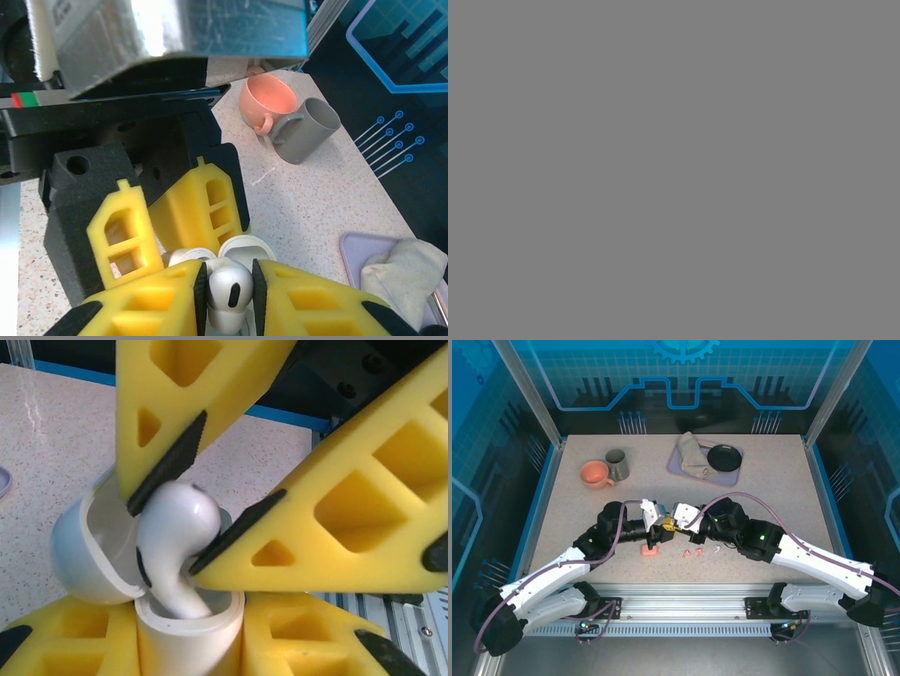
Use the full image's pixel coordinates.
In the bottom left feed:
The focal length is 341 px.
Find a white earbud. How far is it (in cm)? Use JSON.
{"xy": [174, 540], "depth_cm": 5.7}
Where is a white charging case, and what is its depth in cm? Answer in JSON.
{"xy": [187, 625], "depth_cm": 5.8}
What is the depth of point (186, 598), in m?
0.061
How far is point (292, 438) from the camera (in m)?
0.618
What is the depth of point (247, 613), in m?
0.065
